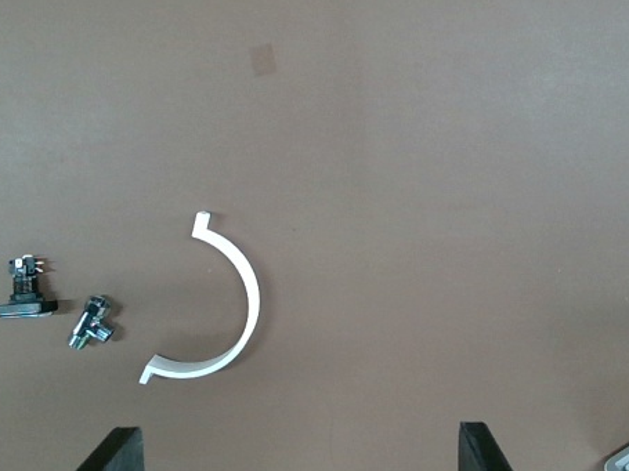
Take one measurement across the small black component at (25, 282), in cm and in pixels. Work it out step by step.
Actual size ~ 6.5 cm
Opposite edges: (25, 254), (25, 316)
Apparent size = 316 - 254 = 62 px
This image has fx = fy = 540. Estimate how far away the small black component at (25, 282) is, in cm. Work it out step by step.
Distance from the camera = focal length * actual size / apparent size = 540 * 6.5 / 62 = 56.6 cm
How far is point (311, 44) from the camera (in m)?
0.53
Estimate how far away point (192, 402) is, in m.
0.58
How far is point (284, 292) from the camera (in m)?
0.57
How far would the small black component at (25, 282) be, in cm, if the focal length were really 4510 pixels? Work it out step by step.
Distance from the camera = focal length * actual size / apparent size = 4510 * 6.5 / 62 = 472.8 cm
